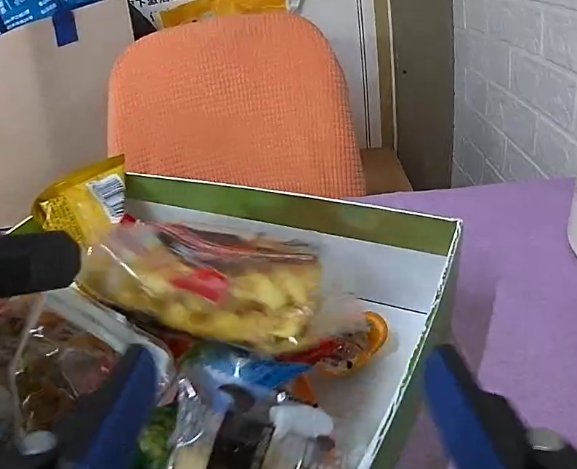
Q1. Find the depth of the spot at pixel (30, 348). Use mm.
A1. 154 mm.

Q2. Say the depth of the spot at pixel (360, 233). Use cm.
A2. 24 cm.

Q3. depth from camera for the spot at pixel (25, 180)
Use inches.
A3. 29 in.

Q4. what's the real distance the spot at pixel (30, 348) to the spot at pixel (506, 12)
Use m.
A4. 0.69 m.

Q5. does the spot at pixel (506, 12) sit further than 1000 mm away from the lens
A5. No.

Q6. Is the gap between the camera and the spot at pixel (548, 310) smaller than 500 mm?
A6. Yes.

